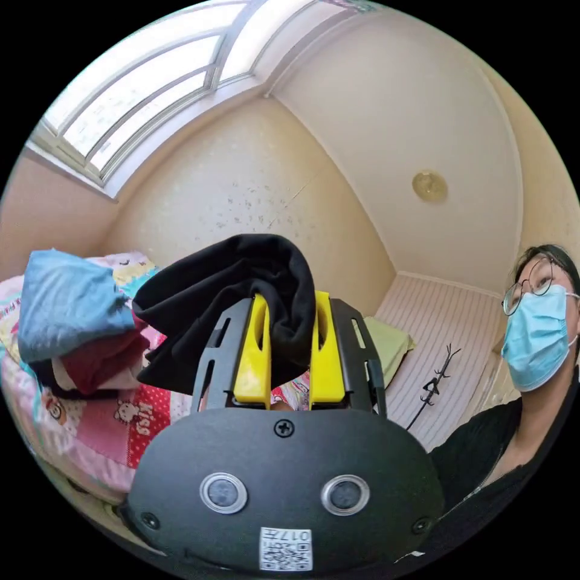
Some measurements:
How far is the spot at pixel x=154, y=403 from where the picture was taken? No need to be exact. Say it as you would aloud.
thirty-seven centimetres
